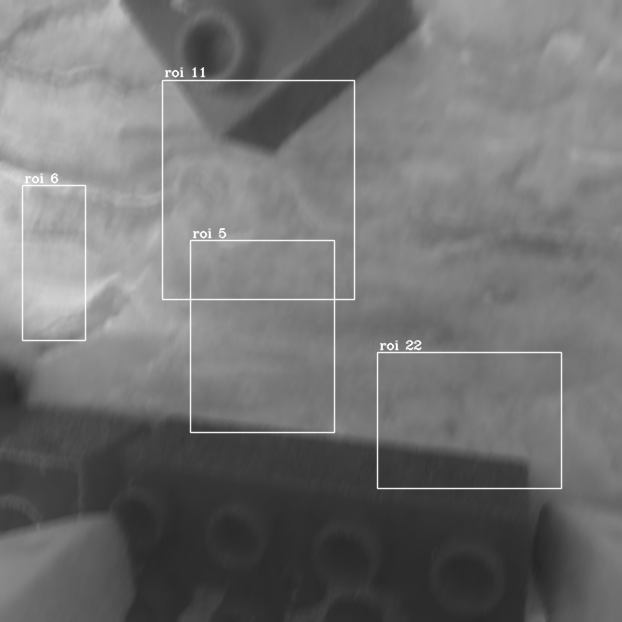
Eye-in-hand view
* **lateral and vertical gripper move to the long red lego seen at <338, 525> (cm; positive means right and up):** 0.1, 1.0
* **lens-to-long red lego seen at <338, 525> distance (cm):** 8.2
